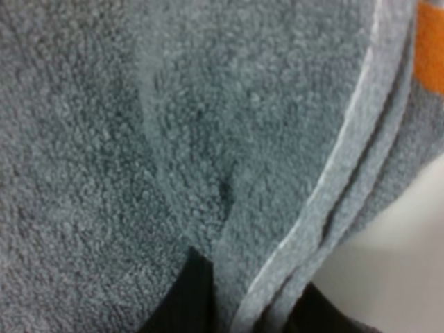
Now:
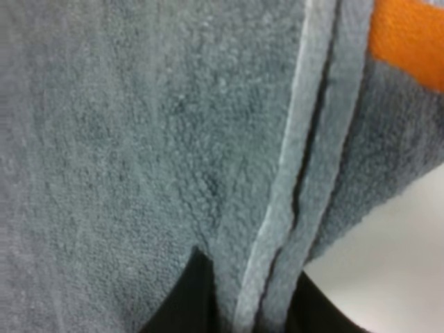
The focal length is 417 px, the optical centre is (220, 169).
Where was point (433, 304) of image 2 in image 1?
out of view
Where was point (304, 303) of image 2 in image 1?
on the gripper
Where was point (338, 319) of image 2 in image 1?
on the gripper
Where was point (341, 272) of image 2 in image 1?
out of view
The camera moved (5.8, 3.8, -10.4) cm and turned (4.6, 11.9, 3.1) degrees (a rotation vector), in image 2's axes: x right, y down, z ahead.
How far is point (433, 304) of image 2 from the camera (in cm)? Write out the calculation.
Same point in image 1: out of view, so can't triangulate
Depth ≈ 25.1 cm
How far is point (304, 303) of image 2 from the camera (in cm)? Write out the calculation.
Same point in image 1: it moves with the camera, so can't triangulate
Depth ≈ 8.6 cm
